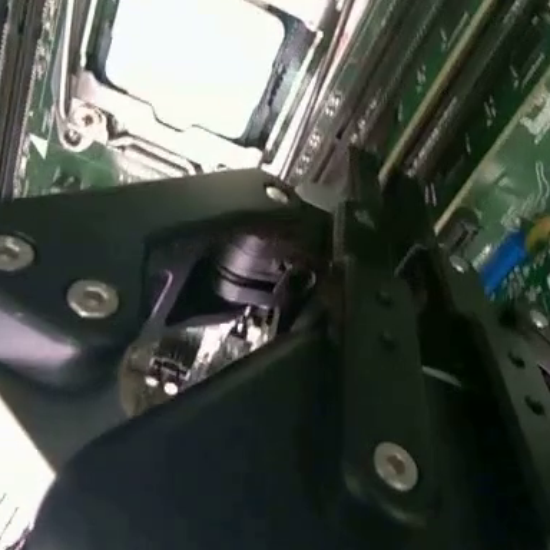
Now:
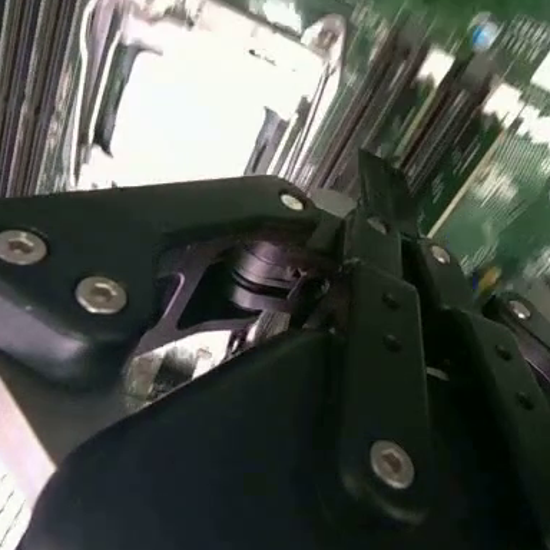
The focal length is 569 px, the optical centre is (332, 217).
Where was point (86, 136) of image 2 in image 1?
[78, 62]
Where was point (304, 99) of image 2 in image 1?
[332, 7]
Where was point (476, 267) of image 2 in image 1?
[524, 219]
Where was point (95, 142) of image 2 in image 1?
[88, 69]
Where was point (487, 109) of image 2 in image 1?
out of view
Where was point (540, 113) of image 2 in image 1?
out of view
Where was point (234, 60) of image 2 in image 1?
out of view
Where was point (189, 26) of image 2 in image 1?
out of view
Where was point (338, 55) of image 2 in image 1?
out of view
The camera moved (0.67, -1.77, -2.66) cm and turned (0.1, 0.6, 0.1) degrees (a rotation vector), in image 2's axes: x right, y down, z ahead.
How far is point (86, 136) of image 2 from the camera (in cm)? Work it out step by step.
Match in image 1: (78, 62)
Lens distortion: small
Corrected for the turn = (78, 62) rotated by (-0.1, -0.6, -0.1) degrees = (71, 63)
Parallax in y = 63 − 136 = -73 px
Pixels from centre = 63 − 217 = -154 px
Depth = (focal length × move down − pixels from centre × move ahead) ÷ parallax = (569 × (-1.77) − (-154) × (-2.66)) ÷ (-73) = (-1007.13 − 409.64) ÷ (-73) = -1416.77 ÷ (-73) = 19.4 cm
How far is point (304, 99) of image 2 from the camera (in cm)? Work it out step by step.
Match in image 1: (332, 7)
Lens distortion: small
Corrected for the turn = (332, 7) rotated by (-0.1, -0.6, -0.1) degrees = (326, 8)
Parallax in y = 8 − 99 = -91 px
Pixels from centre = 8 − 217 = -209 px
Depth = (focal length × move down − pixels from centre × move ahead) ÷ parallax = (569 × (-1.77) − (-209) × (-2.66)) ÷ (-91) = (-1007.13 − 555.94) ÷ (-91) = -1563.07 ÷ (-91) = 17.2 cm
